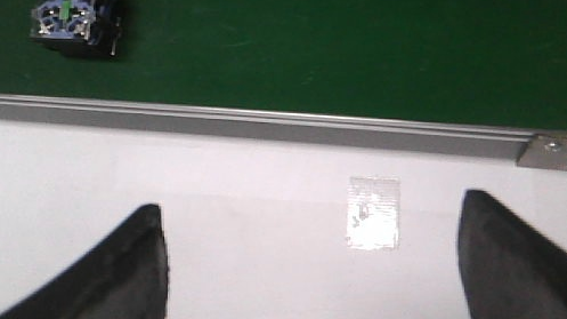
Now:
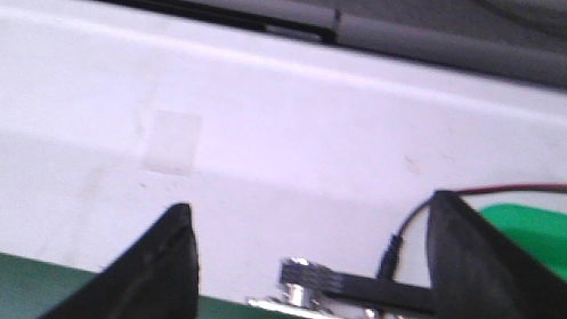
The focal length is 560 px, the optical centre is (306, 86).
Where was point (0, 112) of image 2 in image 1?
out of view
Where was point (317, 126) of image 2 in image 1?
out of view
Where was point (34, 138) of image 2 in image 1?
out of view
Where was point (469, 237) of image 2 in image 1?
on the gripper
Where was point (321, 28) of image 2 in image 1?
out of view
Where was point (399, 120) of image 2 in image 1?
out of view
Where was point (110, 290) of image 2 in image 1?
on the gripper
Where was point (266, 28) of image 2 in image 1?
out of view
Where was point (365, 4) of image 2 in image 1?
out of view
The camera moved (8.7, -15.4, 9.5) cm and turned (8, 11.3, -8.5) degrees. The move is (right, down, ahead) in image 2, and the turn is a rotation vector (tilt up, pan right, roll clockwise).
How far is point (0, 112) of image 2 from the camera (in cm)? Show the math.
Same point in image 1: out of view, so can't triangulate
Depth: about 35.5 cm
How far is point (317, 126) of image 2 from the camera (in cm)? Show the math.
Same point in image 1: out of view, so can't triangulate
Depth: about 36.2 cm
